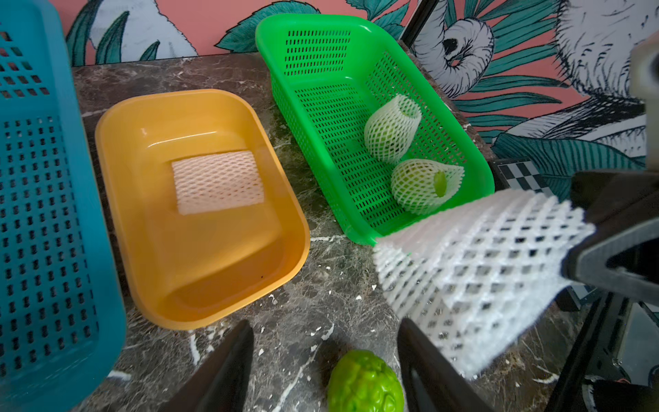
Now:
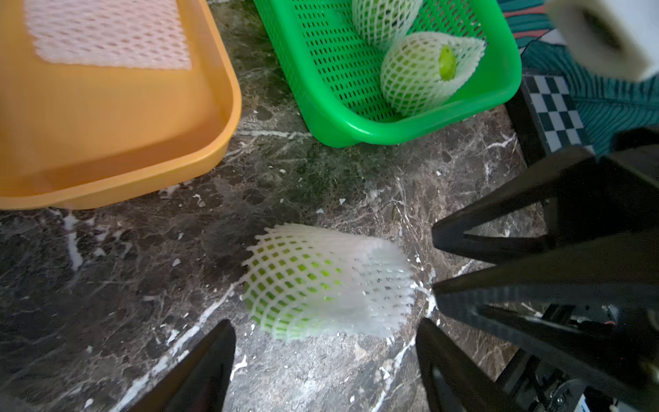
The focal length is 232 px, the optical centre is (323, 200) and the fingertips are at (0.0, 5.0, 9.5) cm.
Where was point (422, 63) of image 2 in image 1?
[422, 184]
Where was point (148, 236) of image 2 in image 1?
[241, 332]
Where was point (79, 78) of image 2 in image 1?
[199, 222]
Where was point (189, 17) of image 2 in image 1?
[264, 169]
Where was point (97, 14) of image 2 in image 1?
[214, 181]
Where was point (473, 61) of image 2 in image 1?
[457, 180]
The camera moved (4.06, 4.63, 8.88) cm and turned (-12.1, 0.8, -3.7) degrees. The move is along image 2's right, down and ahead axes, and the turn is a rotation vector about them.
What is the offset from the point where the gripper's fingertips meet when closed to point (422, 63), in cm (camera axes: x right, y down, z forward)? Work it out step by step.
Same point in image 1: (422, 184)
Lens distortion: small, but non-square pixels can throw off triangulation
Estimated depth ≈ 22.5 cm
Right of the camera ≈ 9.6 cm
Down from the camera ≈ -12.5 cm
From the fingertips = (right, down, depth) − fingertips = (9.6, -12.5, 22.5) − (0.0, 5.0, 9.5) = (9.6, -17.5, 13.0) cm
Would the fingertips close on that exact spot? no
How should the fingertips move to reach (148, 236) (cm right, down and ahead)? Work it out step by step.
Same point in image 1: (241, 332)
Lens distortion: small
Without the rotation = (241, 332) rotated by (12.1, -0.8, 3.7) degrees = (238, 269)
Disparity in x = 238 − 148 = 90 px
Pixels from centre = 238 − 323 = -85 px
Depth = (focal length × move right − pixels from centre × move ahead) / disparity = (232 × 4.06 − (-85) × 8.88) / 90 = (941.92 − (-754.8)) / 90 = 1696.72 / 90 = 18.9 cm
Right of the camera = (x − centre x) × depth / focal length = (148 − 323) × 18.9 / 232 = -14.3 cm
Down from the camera = (y − centre y) × depth / focal length = (236 − 200) × 18.9 / 232 = 2.9 cm
From the fingertips = (right, down, depth) − fingertips = (-14.3, 2.9, 18.9) − (0.0, 5.0, 9.5) = (-14.3, -2.1, 9.4) cm
Would the fingertips close on that exact spot? no
